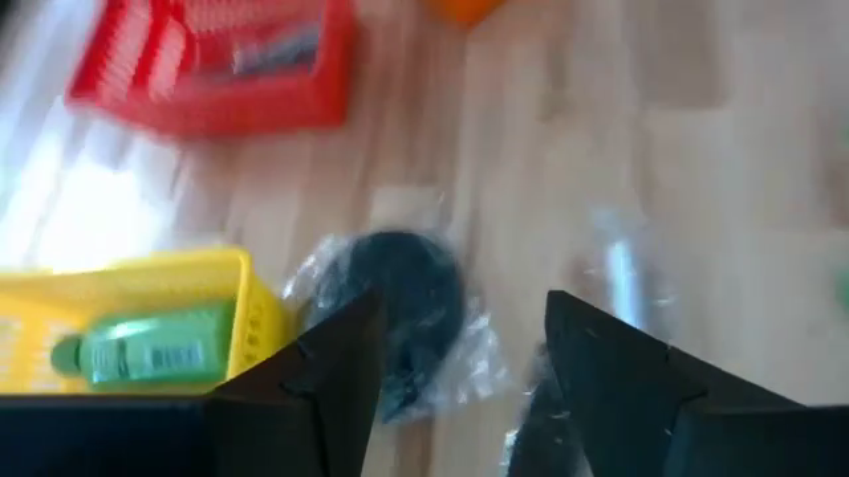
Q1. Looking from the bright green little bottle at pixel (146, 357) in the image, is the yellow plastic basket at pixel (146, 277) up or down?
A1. up

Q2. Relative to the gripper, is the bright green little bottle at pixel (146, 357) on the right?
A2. no

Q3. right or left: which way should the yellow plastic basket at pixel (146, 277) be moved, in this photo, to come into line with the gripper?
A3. right

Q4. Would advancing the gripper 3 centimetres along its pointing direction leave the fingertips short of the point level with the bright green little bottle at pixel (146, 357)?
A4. yes

